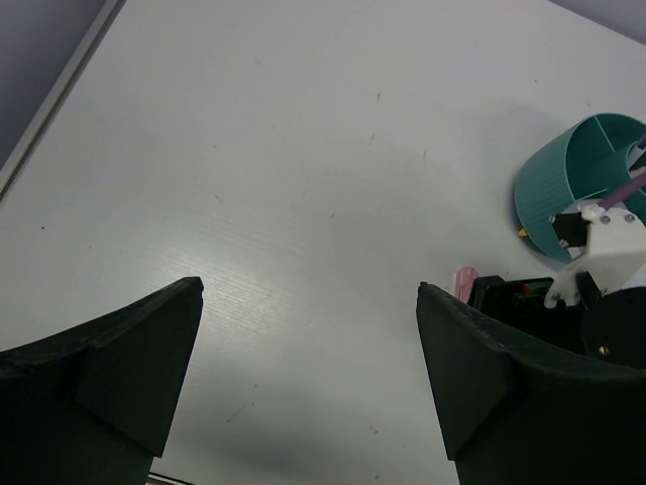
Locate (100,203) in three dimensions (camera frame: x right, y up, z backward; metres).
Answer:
(-0.208, 0.040, -0.368)

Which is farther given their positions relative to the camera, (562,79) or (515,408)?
(562,79)

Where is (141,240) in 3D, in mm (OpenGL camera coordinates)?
(-169, 5, -368)

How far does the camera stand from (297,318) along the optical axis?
378 mm

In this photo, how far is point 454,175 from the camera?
0.452 meters

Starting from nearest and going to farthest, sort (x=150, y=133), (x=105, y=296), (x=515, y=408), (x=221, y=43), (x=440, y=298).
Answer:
(x=515, y=408), (x=440, y=298), (x=105, y=296), (x=150, y=133), (x=221, y=43)

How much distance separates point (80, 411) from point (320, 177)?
360mm

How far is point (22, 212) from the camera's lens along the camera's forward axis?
13.92 inches

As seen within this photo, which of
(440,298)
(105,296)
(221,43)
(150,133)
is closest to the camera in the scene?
(440,298)

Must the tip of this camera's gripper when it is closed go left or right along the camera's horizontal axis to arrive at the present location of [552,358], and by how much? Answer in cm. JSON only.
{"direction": "right", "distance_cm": 5.1}

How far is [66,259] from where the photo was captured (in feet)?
1.152

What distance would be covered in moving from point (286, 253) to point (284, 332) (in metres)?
0.077

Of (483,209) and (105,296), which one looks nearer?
(105,296)

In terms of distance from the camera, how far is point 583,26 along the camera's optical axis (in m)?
0.555

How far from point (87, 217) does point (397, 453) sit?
361 millimetres

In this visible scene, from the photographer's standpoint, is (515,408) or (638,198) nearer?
(515,408)

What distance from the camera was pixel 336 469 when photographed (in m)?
0.353

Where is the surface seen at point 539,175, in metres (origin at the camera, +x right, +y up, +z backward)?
(0.221, 0.072, -0.402)

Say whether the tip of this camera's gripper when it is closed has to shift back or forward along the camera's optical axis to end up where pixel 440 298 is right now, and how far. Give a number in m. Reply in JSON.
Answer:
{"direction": "back", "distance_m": 0.028}

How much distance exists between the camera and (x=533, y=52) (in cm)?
52.4

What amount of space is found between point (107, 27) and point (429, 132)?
367 millimetres

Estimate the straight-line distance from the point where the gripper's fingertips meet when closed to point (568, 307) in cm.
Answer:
22.2

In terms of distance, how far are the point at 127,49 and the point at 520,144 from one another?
0.459 metres

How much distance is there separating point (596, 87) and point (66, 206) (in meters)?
0.655

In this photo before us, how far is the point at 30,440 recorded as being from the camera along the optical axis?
6.5cm

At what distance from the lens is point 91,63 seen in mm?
398

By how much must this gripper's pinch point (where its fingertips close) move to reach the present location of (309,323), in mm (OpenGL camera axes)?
(-7, -57, -230)
